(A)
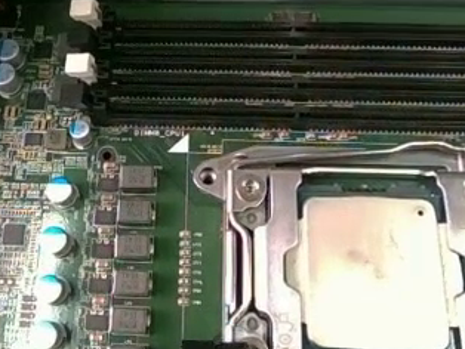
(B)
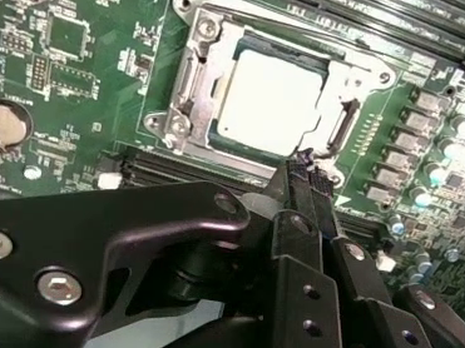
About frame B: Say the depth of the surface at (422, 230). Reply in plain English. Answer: Roughly 26.2 cm from the viewpoint.
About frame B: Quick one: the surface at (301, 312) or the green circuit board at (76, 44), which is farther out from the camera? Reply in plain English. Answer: My answer is the green circuit board at (76, 44).
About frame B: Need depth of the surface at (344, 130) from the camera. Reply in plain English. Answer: It's 23.2 cm away.
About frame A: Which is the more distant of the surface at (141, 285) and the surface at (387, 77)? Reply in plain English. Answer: I think the surface at (387, 77).
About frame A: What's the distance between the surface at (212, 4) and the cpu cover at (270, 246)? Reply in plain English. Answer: Estimated: 8.5 cm.
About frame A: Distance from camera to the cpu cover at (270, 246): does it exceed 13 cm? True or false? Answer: true
